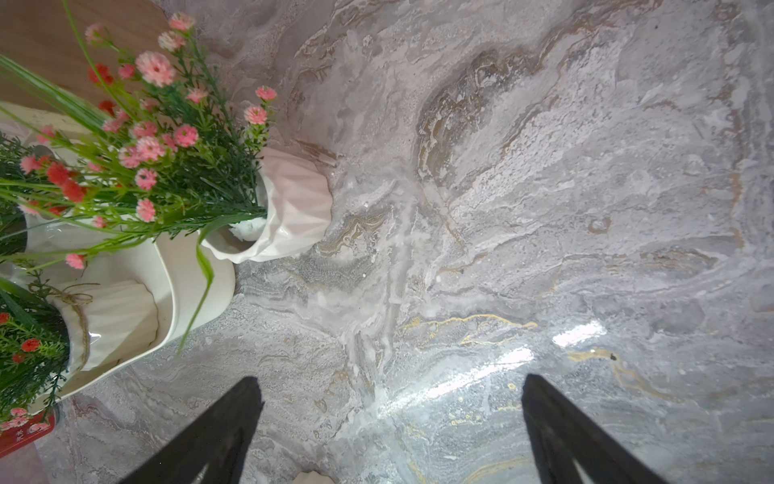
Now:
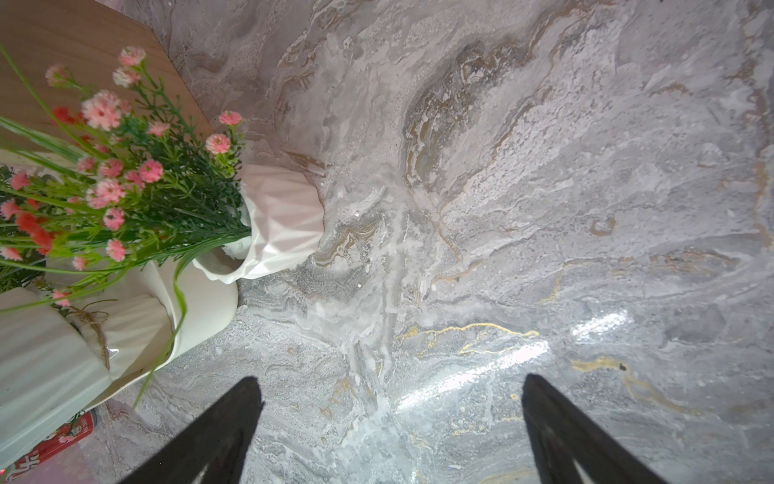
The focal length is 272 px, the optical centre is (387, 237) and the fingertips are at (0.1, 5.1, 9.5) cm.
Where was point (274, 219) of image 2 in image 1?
[289, 201]
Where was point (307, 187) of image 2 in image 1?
[318, 176]
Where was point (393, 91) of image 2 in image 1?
[409, 89]
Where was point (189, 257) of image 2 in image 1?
[208, 230]
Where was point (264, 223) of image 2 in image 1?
[280, 203]
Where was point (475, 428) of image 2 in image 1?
[472, 418]
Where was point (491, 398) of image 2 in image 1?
[489, 388]
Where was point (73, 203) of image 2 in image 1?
[106, 159]
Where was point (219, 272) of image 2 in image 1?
[228, 251]
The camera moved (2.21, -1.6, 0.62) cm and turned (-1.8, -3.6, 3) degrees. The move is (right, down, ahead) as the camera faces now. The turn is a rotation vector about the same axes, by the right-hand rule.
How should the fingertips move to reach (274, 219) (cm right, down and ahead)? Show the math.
Same point in image 1: (289, 201)
Lens distortion: small
Without the rotation = (289, 201) rotated by (1.8, 3.6, -3) degrees = (306, 198)
Parallax in x = 306 − 274 = 32 px
Pixels from centre = 306 − 387 = -81 px
Depth = (focal length × move right − pixels from centre × move ahead) / parallax = (272 × 2.21 − (-81) × 0.62) / 32 = (601.12 − (-50.22)) / 32 = 651.34 / 32 = 20.4 cm
Right of the camera = (x − centre x) × depth / focal length = (274 − 387) × 20.4 / 272 = -8.5 cm
Down from the camera = (y − centre y) × depth / focal length = (219 − 237) × 20.4 / 272 = -1.3 cm
Offset = (right, down, depth) − fingertips = (-8.5, -1.3, 20.4) − (0.1, 5.1, 9.5) = (-8.6, -6.4, 10.9) cm
Would the fingertips close on that exact spot? no
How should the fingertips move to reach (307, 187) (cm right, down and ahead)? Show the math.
Same point in image 1: (318, 176)
Lens distortion: small
Without the rotation = (318, 176) rotated by (1.8, 3.6, -3) degrees = (332, 171)
Parallax in x = 332 − 307 = 25 px
Pixels from centre = 332 − 387 = -55 px
Depth = (focal length × move right − pixels from centre × move ahead) / parallax = (272 × 2.21 − (-55) × 0.62) / 25 = (601.12 − (-34.1)) / 25 = 635.22 / 25 = 25.4 cm
Right of the camera ≈ -7.5 cm
Down from the camera ≈ -4.3 cm
Offset = (right, down, depth) − fingertips = (-7.5, -4.3, 25.4) − (0.1, 5.1, 9.5) = (-7.6, -9.4, 15.9) cm
Would the fingertips close on that exact spot? no
